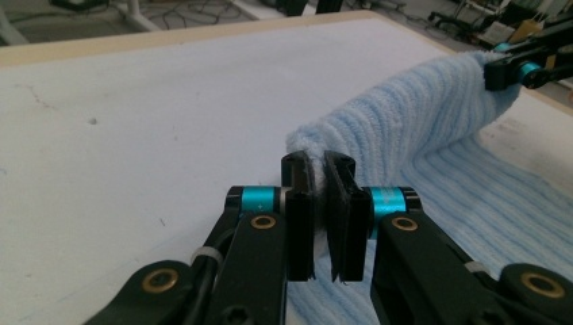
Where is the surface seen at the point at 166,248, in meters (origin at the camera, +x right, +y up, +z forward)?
(-0.063, -0.045, 0.154)

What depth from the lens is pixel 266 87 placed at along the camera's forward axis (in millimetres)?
290

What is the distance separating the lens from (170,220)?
166 millimetres

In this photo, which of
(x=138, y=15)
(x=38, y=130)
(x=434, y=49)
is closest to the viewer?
(x=38, y=130)

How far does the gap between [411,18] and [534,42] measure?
3407 mm

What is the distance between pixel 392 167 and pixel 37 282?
192mm

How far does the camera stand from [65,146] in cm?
18.7

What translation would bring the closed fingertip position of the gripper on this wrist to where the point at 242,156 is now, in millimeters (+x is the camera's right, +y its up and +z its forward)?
(-42, 12, 101)

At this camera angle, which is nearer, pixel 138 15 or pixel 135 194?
pixel 135 194

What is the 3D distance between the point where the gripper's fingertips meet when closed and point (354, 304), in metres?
0.08

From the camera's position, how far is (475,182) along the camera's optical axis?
24.8 centimetres

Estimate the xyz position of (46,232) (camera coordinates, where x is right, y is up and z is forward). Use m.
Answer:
(-0.121, -0.035, 0.146)

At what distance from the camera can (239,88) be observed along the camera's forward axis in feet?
0.91

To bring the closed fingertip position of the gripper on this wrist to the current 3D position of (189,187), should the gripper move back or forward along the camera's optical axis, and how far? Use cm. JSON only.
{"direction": "forward", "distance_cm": 7.1}

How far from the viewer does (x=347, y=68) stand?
1.186 feet

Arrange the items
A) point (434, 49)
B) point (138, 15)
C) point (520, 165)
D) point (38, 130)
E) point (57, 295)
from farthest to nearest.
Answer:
point (138, 15) > point (434, 49) > point (520, 165) > point (38, 130) > point (57, 295)

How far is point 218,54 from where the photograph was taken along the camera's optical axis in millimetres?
316

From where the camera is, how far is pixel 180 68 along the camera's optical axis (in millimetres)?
281

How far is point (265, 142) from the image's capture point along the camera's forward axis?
0.756 ft

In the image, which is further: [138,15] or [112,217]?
[138,15]

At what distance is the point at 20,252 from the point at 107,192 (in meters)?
0.05

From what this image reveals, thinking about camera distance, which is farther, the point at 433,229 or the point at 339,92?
the point at 339,92

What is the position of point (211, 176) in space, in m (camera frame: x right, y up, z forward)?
(-0.050, -0.009, 0.195)

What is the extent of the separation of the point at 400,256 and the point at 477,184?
9.15 inches

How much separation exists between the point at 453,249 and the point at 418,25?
3.49 m

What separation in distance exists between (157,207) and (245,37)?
0.880 ft

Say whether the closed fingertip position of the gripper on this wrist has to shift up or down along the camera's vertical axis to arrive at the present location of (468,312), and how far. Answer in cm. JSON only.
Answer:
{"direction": "down", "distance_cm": 1.7}
